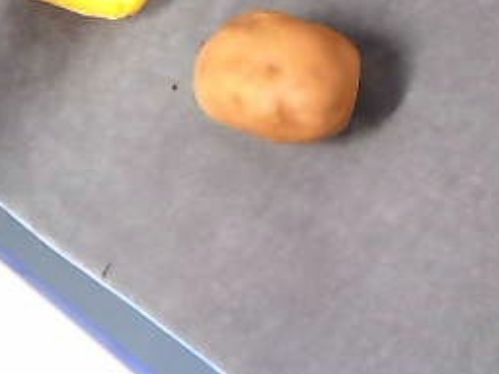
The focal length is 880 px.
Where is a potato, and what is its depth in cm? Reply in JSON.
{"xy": [275, 74], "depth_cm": 41.0}
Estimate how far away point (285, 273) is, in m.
0.447
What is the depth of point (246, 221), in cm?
46.4
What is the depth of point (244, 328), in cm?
45.1
